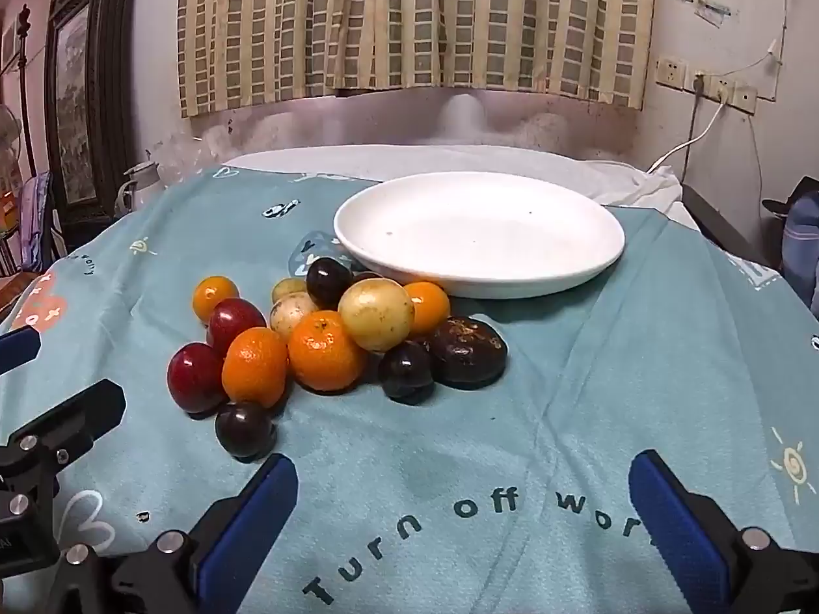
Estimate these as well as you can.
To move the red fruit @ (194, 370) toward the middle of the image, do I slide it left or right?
right
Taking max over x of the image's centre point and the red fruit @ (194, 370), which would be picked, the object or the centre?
the centre
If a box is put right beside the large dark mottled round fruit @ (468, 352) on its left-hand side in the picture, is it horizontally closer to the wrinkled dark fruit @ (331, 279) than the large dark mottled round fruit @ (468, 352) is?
yes
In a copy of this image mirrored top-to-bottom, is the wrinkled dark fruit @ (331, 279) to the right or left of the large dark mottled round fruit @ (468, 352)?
left
